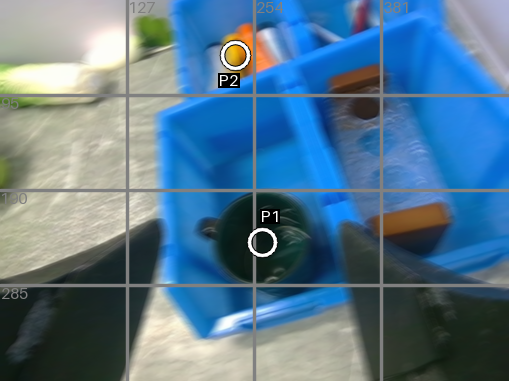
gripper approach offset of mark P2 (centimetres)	36.1
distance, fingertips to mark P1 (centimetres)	20.5
